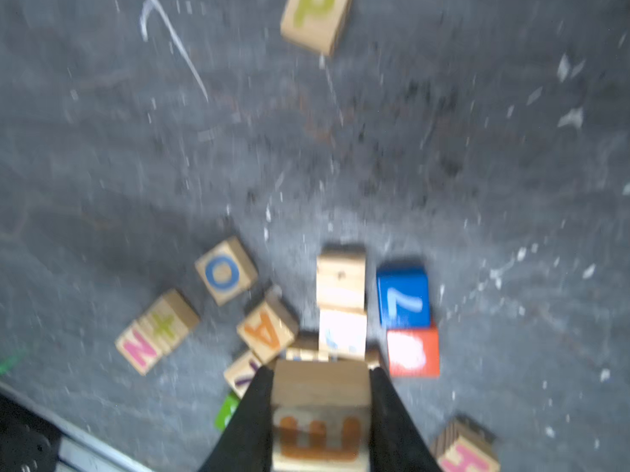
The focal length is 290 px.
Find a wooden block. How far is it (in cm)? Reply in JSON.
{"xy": [342, 268], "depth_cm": 17.3}
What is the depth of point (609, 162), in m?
0.152
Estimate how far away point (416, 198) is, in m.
0.172
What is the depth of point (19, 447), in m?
0.257
